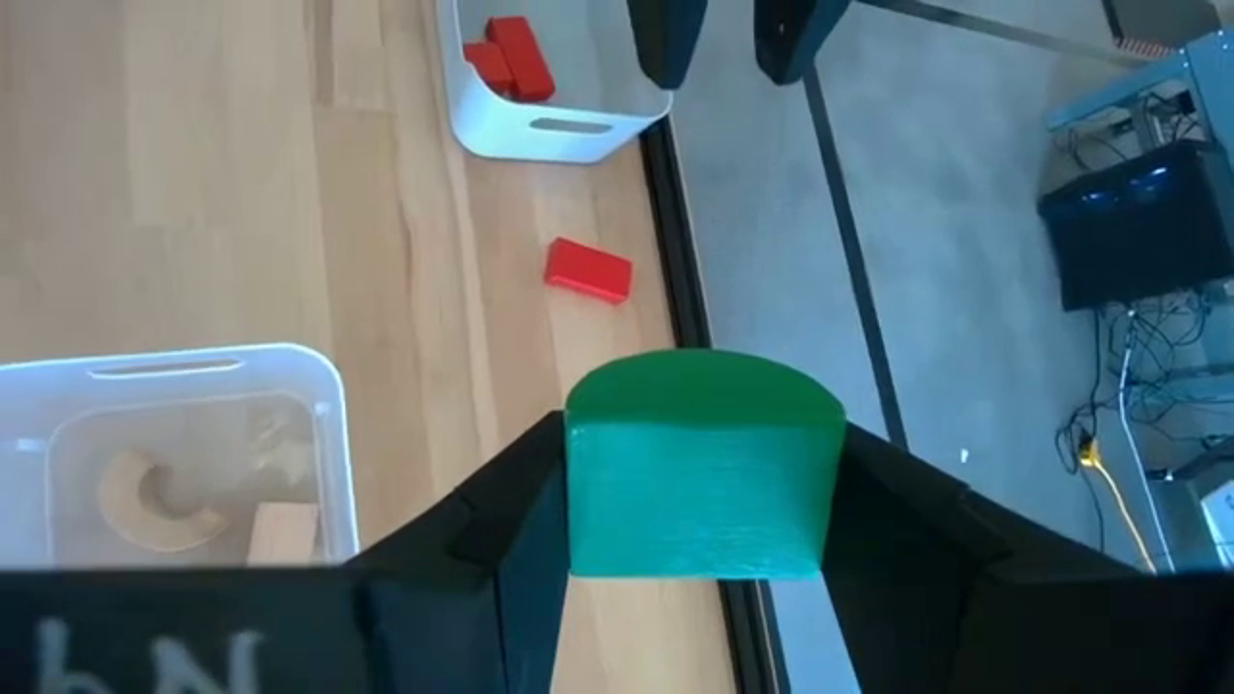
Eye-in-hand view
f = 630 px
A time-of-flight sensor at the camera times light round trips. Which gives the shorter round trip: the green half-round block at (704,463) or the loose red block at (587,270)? the green half-round block
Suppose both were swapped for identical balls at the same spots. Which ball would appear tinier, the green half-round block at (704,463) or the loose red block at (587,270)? the loose red block
